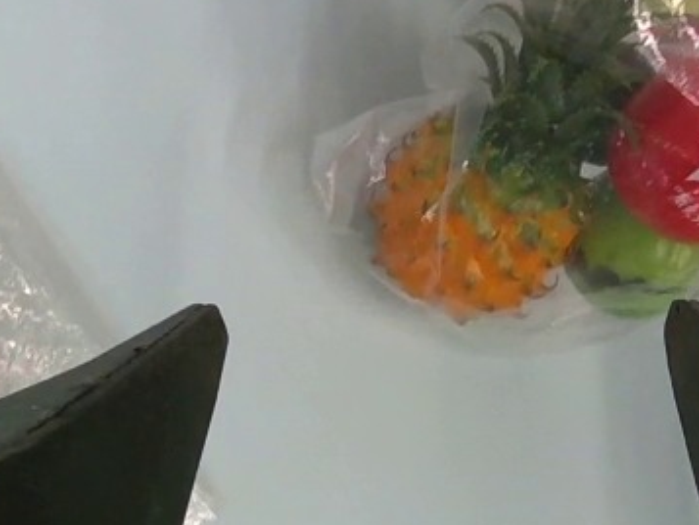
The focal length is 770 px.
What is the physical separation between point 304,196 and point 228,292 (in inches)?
2.51

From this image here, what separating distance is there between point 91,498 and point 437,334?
0.33 meters

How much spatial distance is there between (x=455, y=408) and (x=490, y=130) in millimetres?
166

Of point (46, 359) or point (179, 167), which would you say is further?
point (179, 167)

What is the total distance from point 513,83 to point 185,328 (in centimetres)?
23.7

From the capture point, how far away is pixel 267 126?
383 millimetres

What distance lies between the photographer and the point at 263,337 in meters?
0.37

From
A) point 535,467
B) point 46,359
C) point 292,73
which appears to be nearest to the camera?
point 46,359

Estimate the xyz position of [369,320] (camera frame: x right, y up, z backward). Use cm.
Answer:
(1.1, -2.9, -40.0)

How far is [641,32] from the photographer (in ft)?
0.94

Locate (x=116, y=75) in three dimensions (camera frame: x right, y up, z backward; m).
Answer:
(-0.101, 0.083, -0.346)

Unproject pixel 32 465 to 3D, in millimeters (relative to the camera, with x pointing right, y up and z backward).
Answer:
(-34, -22, -88)

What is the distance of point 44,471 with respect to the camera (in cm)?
9.0

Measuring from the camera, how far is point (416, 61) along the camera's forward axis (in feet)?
1.45

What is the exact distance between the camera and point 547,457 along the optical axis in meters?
0.46

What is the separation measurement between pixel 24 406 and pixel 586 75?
27.1 centimetres

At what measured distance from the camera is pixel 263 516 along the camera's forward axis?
1.173 ft

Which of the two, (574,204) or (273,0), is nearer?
(574,204)

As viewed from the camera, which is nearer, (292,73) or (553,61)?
(553,61)

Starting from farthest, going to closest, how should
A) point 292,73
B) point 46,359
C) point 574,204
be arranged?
point 292,73 → point 574,204 → point 46,359

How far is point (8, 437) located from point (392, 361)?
324 mm

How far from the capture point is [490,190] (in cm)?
34.2

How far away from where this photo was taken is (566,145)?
1.088 ft
